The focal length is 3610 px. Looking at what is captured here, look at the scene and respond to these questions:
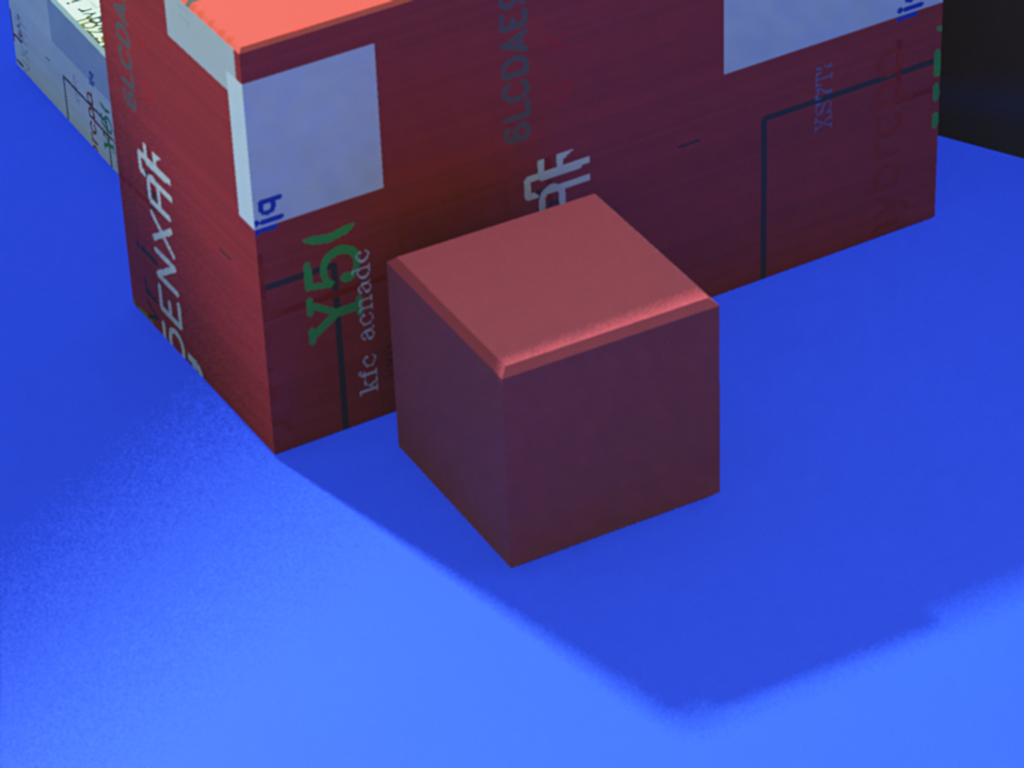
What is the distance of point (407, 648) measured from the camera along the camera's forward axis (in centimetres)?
65.8

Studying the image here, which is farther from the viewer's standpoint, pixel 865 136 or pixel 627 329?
pixel 865 136

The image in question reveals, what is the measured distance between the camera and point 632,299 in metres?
0.667

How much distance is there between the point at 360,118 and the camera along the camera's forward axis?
0.678m

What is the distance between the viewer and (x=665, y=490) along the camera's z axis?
0.684 metres

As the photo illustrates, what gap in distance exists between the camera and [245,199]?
0.677 m

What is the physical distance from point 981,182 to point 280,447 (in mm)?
175

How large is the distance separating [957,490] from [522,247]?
0.314 ft

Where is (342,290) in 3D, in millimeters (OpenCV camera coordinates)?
(-33, -18, 696)

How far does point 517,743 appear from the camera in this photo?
0.635 metres

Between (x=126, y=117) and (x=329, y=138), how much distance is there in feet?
0.203

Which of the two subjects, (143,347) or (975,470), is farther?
(143,347)

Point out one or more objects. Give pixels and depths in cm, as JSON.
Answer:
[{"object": "block", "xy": [556, 378], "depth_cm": 65.6}]

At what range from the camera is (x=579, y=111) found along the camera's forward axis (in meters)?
0.705

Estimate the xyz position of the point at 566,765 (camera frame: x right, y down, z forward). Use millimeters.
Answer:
(10, 67, 629)

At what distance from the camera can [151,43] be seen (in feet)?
2.280

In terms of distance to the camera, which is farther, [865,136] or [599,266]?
[865,136]

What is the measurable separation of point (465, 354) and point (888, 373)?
4.14 inches
